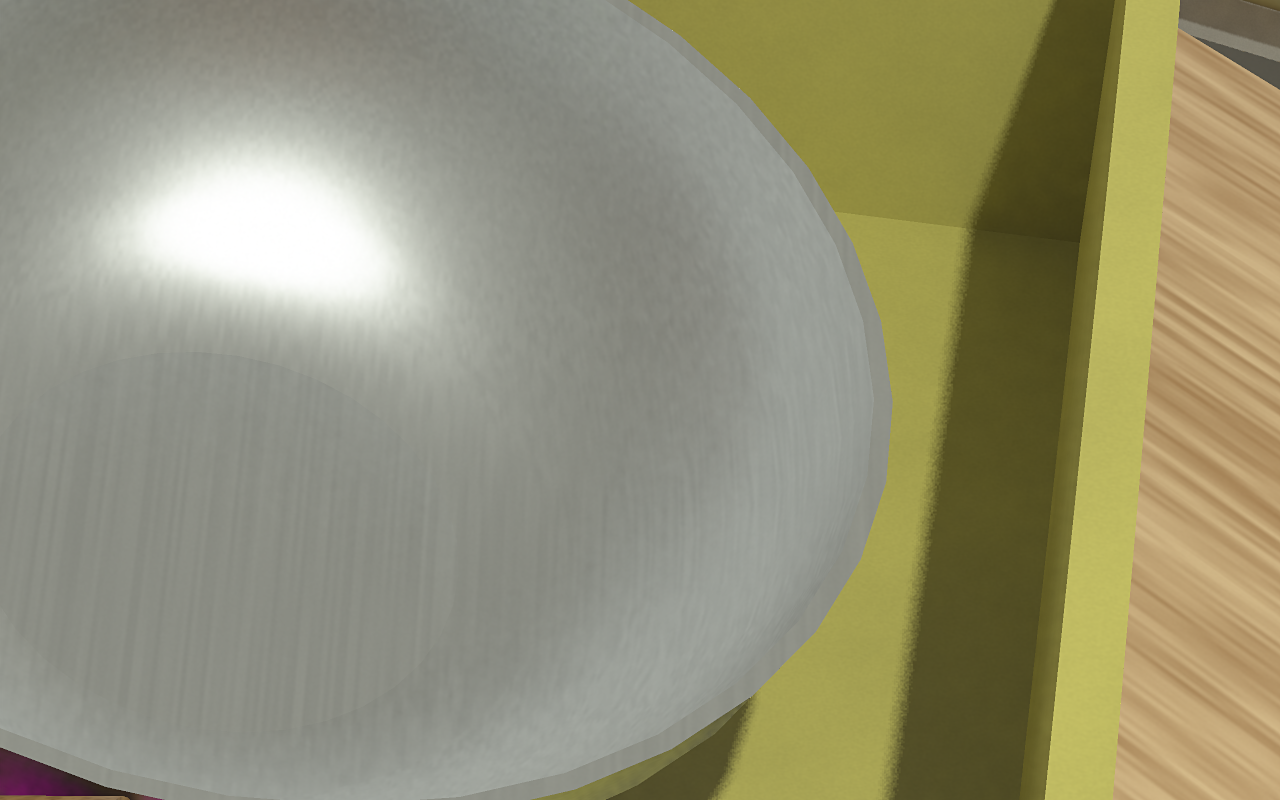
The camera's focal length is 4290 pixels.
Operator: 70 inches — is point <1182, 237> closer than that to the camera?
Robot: yep
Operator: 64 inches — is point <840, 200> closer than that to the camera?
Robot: yep
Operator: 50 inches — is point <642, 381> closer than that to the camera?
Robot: yep
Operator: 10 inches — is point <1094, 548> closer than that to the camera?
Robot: nope
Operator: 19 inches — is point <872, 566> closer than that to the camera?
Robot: nope
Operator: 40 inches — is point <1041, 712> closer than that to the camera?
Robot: yep
